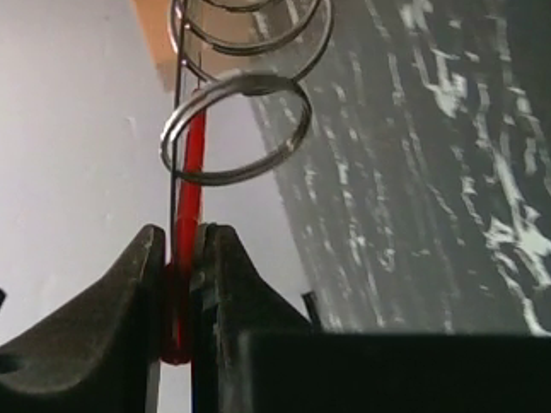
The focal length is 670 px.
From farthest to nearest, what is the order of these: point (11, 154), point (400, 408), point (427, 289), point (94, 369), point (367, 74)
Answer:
point (11, 154), point (427, 289), point (367, 74), point (94, 369), point (400, 408)

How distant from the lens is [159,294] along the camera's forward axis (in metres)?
0.115

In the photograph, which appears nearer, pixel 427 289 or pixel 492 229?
pixel 492 229

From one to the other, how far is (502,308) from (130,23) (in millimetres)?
627

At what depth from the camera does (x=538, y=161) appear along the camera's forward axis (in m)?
0.172

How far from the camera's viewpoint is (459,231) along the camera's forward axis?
0.247 metres

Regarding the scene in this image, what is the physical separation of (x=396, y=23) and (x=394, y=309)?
21.1cm

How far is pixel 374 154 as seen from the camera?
0.321 metres

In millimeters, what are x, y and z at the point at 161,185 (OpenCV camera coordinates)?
(-140, -27, 811)

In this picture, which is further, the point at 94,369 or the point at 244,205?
the point at 244,205

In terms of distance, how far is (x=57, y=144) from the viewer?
2.551 feet

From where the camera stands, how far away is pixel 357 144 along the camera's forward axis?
0.346 metres

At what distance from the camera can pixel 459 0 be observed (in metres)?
0.180

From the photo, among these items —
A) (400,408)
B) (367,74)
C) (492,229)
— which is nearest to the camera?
(400,408)

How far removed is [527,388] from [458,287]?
0.243 m

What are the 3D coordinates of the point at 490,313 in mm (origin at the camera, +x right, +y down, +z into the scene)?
(75, 37, 246)

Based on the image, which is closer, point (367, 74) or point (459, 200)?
point (459, 200)

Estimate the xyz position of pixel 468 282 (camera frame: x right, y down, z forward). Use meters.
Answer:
(0.071, 0.028, 0.257)

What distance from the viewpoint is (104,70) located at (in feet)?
2.511

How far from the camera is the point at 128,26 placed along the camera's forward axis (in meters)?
0.757

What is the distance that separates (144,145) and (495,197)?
0.635 meters

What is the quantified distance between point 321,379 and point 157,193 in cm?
79.2

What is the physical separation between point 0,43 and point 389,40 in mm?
623
